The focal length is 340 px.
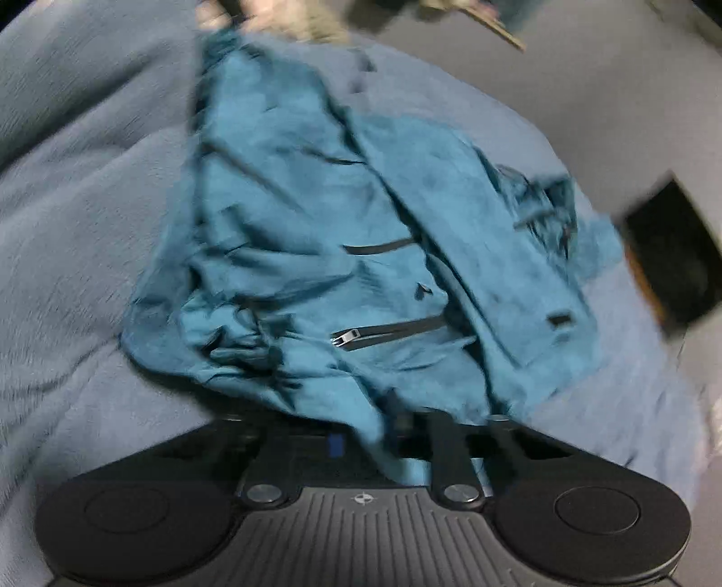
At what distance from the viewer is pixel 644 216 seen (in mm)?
1534

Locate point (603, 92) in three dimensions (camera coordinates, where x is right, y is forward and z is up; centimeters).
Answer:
(184.8, 170.9, 174.9)

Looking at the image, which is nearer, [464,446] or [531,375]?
[464,446]

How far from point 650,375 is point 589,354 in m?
0.341

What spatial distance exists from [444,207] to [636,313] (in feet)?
2.207

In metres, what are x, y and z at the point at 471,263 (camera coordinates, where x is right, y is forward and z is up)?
(0.145, 0.455, 0.073)

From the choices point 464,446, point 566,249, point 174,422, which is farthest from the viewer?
point 566,249

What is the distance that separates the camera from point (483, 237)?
1.655ft

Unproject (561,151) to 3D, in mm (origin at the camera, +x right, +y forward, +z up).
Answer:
(1583, 2178, 1340)

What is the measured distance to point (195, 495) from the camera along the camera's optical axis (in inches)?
2.02

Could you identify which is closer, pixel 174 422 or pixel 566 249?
pixel 174 422

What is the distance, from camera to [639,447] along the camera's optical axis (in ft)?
1.480

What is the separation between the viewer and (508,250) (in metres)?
0.518

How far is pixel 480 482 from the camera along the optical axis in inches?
2.41

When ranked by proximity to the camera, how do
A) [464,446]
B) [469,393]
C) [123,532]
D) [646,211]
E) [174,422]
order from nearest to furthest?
[123,532], [464,446], [174,422], [469,393], [646,211]

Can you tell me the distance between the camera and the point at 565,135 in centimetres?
211.5

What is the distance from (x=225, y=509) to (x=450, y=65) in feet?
8.331

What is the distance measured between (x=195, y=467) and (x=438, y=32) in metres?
2.420

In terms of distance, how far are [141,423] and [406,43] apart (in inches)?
92.57

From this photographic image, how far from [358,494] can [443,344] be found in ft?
1.060

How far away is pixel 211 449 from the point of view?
0.070 m

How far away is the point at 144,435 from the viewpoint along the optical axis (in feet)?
0.631

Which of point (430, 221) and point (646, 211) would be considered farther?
point (646, 211)
